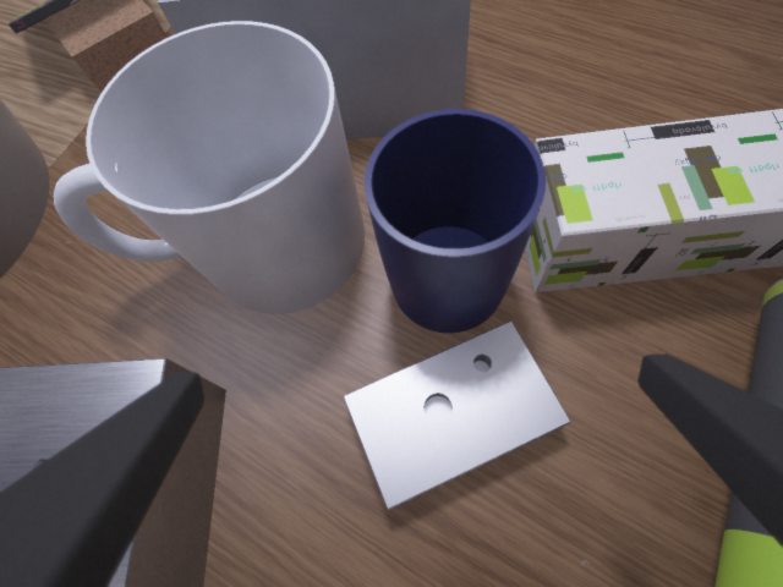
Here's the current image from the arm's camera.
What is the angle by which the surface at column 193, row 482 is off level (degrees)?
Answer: approx. 90 deg
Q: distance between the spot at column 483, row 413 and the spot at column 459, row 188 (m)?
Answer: approx. 0.091m
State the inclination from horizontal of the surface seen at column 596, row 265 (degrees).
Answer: approx. 90 deg
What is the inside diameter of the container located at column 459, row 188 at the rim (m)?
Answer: approx. 0.052m
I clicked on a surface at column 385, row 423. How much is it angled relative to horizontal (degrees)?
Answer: approx. 0 deg
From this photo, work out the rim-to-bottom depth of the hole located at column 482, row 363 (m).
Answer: approx. 0.010m
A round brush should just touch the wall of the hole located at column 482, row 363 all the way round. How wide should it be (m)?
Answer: approx. 0.007m
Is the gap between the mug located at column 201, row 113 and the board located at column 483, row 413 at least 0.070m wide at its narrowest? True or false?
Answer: false
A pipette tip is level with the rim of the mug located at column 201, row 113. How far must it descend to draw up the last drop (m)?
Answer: approx. 0.084m
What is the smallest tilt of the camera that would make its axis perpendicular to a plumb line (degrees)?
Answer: approx. 66 deg
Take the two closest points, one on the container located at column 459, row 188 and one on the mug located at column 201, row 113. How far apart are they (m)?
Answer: approx. 0.013m
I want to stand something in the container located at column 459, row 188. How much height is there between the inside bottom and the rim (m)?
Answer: approx. 0.068m
